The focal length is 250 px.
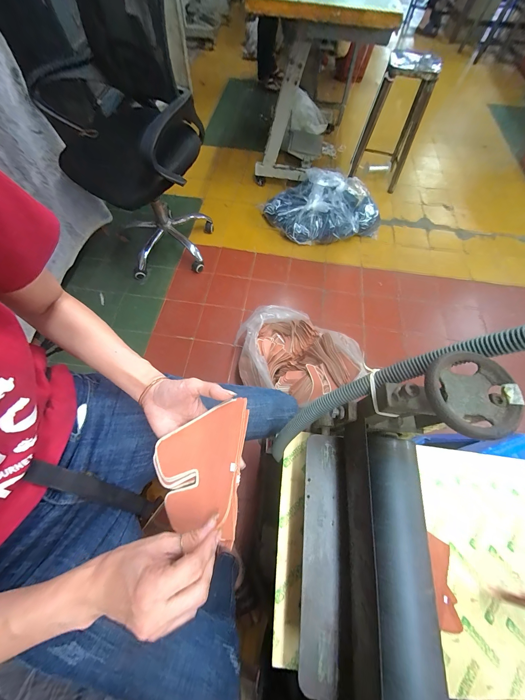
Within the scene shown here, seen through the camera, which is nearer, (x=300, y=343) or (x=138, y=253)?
(x=300, y=343)

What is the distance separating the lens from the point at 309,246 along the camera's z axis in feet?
4.434

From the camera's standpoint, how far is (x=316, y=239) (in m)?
1.323

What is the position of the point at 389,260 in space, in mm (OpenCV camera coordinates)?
(728, -510, 1410)

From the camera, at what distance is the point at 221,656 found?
383 millimetres

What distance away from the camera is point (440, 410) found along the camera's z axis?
225mm

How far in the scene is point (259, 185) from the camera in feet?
4.986

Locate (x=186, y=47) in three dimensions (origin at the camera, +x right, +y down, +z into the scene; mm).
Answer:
(-541, -2157, 1758)

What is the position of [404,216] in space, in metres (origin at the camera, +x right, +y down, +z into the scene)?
(0.801, -0.757, 1.396)

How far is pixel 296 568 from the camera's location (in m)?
0.407

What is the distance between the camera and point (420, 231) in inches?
53.73

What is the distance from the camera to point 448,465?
48.7 centimetres

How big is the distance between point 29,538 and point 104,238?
55.78 inches

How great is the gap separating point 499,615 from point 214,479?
53.3cm

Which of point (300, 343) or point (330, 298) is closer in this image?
point (300, 343)

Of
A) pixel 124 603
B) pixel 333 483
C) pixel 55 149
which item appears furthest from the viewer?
pixel 55 149

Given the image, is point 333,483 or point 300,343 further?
point 300,343

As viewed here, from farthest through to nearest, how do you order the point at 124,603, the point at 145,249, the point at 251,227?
the point at 251,227 > the point at 145,249 > the point at 124,603

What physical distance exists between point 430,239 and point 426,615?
1.579 m

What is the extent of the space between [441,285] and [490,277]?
264 mm

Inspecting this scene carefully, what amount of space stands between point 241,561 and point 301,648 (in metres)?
0.474

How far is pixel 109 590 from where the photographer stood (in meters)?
0.221

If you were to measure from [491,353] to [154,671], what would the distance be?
1.834 feet
